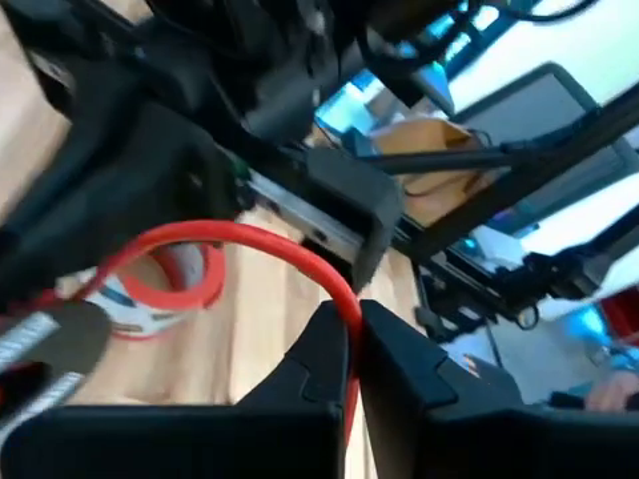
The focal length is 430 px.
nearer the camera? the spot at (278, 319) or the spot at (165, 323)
The spot at (165, 323), it seems.
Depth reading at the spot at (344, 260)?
Its depth is about 16.4 centimetres.
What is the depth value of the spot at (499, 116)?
The spot at (499, 116) sits about 139.4 centimetres away.
